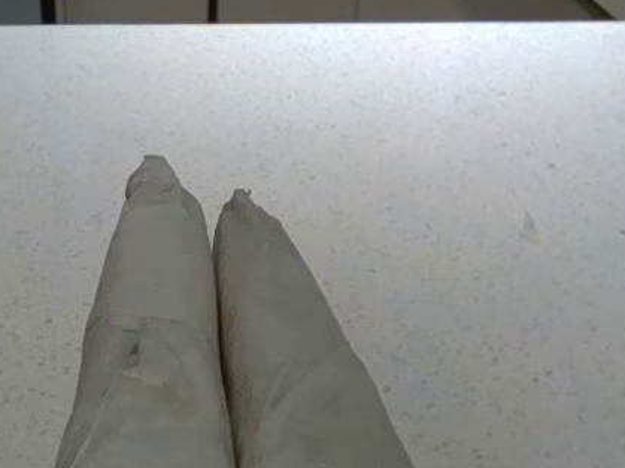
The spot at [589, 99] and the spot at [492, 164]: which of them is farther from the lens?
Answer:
spot at [589, 99]
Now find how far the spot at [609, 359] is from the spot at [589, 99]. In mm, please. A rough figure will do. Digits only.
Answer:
325
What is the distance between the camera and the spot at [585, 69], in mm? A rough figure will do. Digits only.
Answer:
822
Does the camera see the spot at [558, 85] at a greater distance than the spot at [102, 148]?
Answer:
Yes.
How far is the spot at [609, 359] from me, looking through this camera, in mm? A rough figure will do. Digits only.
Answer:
498
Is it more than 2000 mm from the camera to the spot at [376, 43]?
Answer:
No.
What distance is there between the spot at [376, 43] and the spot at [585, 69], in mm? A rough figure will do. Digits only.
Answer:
164
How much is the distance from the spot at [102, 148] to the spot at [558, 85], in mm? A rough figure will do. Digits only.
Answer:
362
